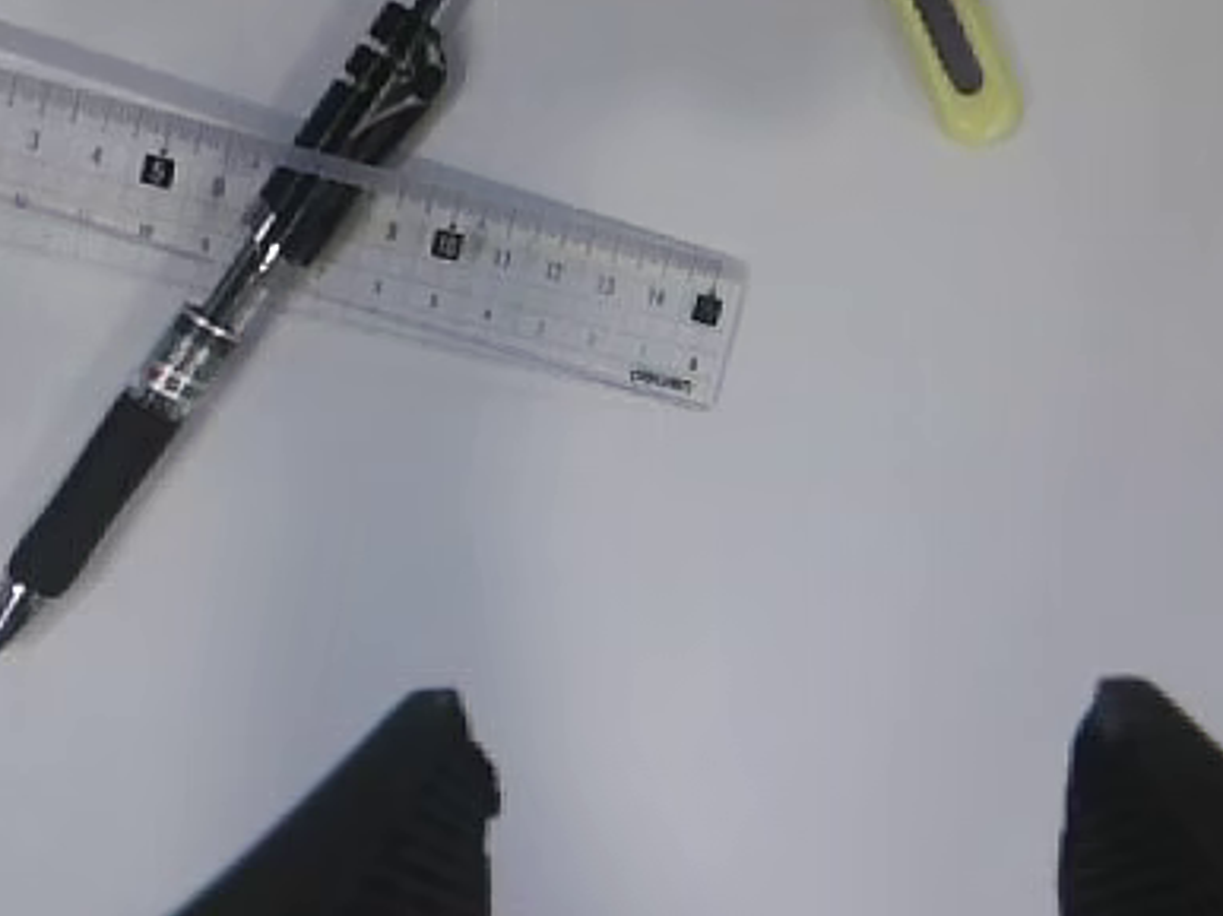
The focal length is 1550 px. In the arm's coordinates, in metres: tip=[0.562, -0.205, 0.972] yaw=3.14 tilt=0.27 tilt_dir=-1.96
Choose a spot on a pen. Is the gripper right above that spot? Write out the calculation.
Pen: at (372, 112)
Going straight down, the gripper lands at: (654, 370)
Gap right in the picture ≈ -0.050 m
Gap up in the picture ≈ 0.049 m
Picture right, in the arm's axes = (cos(yaw), sin(yaw)) = (cos(3.14), sin(3.14)) = (-1.000, 0.002)
Picture up, in the arm's axes = (-sin(yaw), cos(yaw)) = (-0.002, -1.000)
Move = gap right × picture right + gap up × picture up = -0.050 × (-1.000, 0.002) + 0.049 × (-0.002, -1.000) = (0.050, -0.049) m
Goal = tip + move = (0.562, -0.205) + (0.050, -0.049) = (0.612, -0.254) m
Length of the move = √(0.050² + (-0.049)²) = 0.070 m
Lined up (within 0.02 m)? 0.070 ≥ 0.02, so no
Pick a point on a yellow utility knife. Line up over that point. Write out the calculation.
Yellow utility knife: at (990, 96)
Going straight down, the gripper lands at: (654, 370)
Gap right in the picture ≈ 0.064 m
Gap up in the picture ≈ 0.052 m
Picture right, in the arm's axes = (cos(yaw), sin(yaw)) = (cos(3.14), sin(3.14)) = (-1.000, 0.002)
Picture up, in the arm's axes = (-sin(yaw), cos(yaw)) = (-0.002, -1.000)
Move = gap right × picture right + gap up × picture up = 0.064 × (-1.000, 0.002) + 0.052 × (-0.002, -1.000) = (-0.064, -0.052) m
Goal = tip + move = (0.562, -0.205) + (-0.064, -0.052) = (0.498, -0.257) m
Length of the move = √((-0.064)² + (-0.052)²) = 0.082 m
Lined up before the move (within 0.02 m)? 0.082 ≥ 0.02, so no
